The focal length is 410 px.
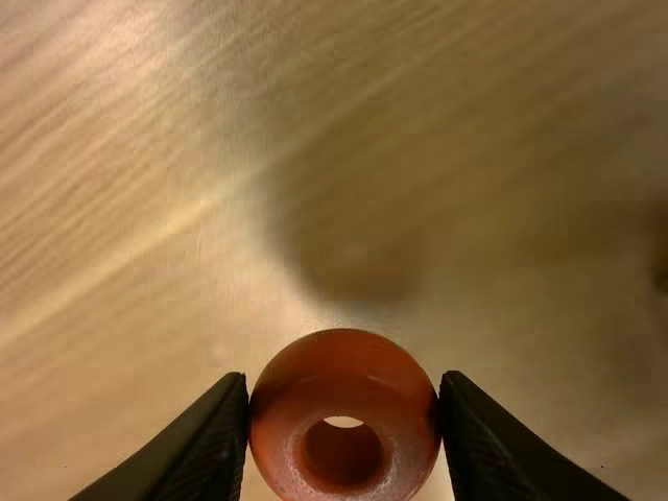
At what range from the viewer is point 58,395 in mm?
148

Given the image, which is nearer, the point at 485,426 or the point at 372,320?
the point at 485,426

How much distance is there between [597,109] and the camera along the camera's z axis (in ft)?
0.357

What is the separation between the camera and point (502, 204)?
12.0 centimetres

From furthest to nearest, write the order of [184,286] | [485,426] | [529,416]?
[529,416] > [184,286] > [485,426]

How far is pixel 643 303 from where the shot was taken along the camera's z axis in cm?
13.3

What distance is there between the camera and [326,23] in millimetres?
101

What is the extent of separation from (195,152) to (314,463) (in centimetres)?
8.5

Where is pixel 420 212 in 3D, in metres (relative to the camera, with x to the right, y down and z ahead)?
(0.024, -0.011, 0.121)

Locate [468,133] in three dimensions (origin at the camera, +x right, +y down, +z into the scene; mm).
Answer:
(36, -32, 112)

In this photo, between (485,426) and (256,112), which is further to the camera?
(256,112)

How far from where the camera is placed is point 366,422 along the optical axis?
0.268ft

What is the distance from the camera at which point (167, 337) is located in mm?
138

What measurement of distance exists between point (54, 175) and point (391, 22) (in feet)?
0.336

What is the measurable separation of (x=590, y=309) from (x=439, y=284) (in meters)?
0.052

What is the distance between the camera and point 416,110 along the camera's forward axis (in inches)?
4.30

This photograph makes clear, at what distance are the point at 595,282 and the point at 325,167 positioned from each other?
94 millimetres
